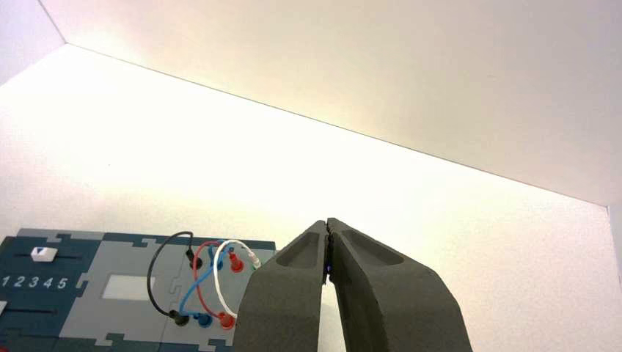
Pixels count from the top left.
[INFO] range offset the spot at [41, 196] behind the spot at [199, 268]: 0.128 m
[INFO] the spot at [163, 259] depth (from camera): 0.343 m
[INFO] point-to-point distance the spot at [41, 196]–the spot at [163, 259]: 0.279 m
[INFO] distance to the spot at [177, 150] minus distance to the spot at [485, 75]: 0.125 m
[INFO] the spot at [272, 179] z-depth: 0.491 m
[INFO] the spot at [177, 150] to the spot at [199, 268] dist: 0.257 m
